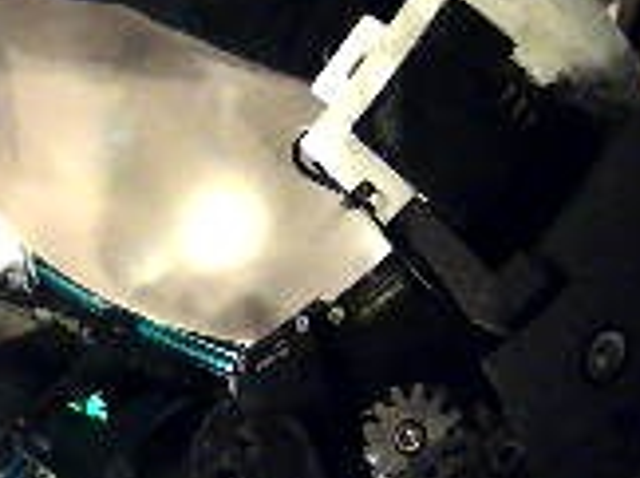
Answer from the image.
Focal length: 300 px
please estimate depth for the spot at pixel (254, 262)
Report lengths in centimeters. 18.3 centimeters
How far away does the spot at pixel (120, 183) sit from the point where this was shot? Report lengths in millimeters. 163 millimeters
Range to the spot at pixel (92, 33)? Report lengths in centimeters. 11.1 centimeters
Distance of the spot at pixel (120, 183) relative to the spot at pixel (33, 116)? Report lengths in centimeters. 10.0 centimeters
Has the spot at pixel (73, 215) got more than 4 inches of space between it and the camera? yes
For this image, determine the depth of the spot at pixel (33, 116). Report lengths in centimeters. 13.9 centimeters
